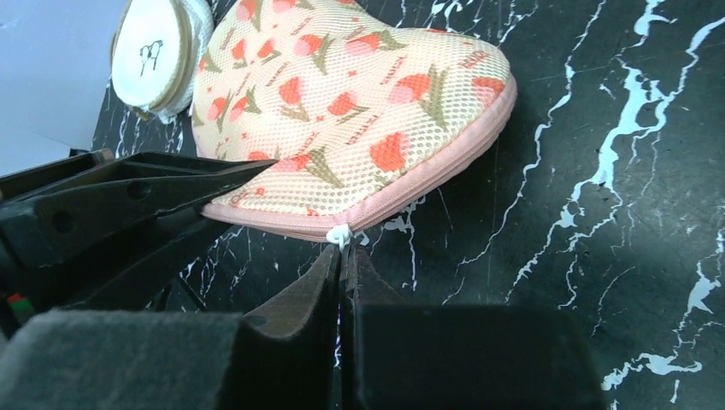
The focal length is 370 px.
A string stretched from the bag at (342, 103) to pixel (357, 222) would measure 9 centimetres.
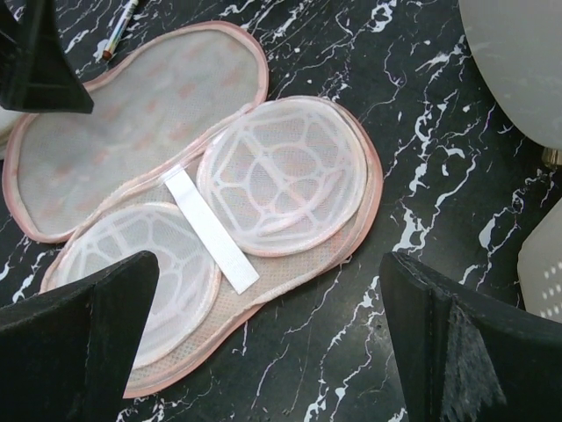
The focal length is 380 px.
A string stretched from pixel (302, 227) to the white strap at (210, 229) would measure 8 centimetres.
